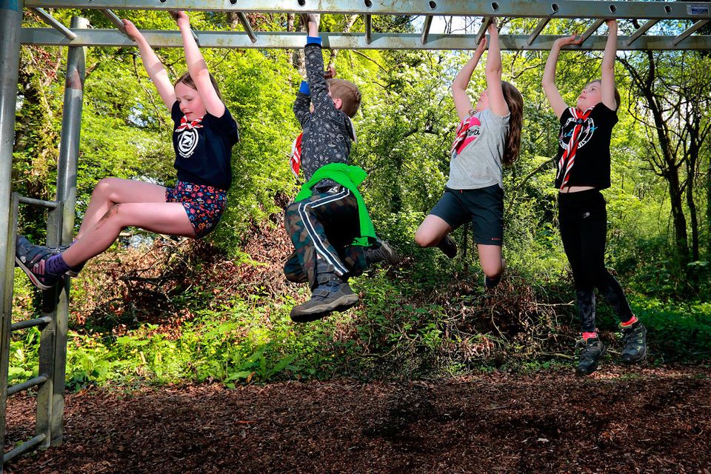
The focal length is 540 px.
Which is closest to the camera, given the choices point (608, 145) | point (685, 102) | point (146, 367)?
point (608, 145)

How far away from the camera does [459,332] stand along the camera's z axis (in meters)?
6.97

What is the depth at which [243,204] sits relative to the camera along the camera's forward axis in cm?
793

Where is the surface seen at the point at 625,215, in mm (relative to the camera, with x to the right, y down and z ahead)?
(6403, -501, 12805)

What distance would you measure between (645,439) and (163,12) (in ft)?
30.9

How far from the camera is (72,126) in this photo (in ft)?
12.1

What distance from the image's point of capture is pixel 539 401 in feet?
15.4

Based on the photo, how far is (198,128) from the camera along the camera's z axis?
3.11 meters

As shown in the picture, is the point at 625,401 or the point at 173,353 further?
the point at 173,353

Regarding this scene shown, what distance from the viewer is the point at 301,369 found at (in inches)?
249

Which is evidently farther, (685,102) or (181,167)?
(685,102)

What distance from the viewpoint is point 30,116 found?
24.7ft

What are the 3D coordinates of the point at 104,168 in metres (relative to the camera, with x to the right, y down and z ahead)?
(-3.55, -0.97, 7.61)

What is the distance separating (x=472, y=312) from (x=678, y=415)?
306 centimetres

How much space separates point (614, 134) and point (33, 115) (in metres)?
10.9

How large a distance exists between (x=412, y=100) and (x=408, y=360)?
4.69 metres

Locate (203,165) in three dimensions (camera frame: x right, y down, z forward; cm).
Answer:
(-87, -41, 308)

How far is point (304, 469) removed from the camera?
11.2 ft

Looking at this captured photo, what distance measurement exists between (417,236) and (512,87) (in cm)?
123

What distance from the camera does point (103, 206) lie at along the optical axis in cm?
313

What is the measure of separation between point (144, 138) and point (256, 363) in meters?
3.95

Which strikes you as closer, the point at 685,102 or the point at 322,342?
the point at 322,342

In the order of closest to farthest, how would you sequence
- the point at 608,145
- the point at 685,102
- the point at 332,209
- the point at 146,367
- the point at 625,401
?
the point at 332,209 → the point at 608,145 → the point at 625,401 → the point at 146,367 → the point at 685,102
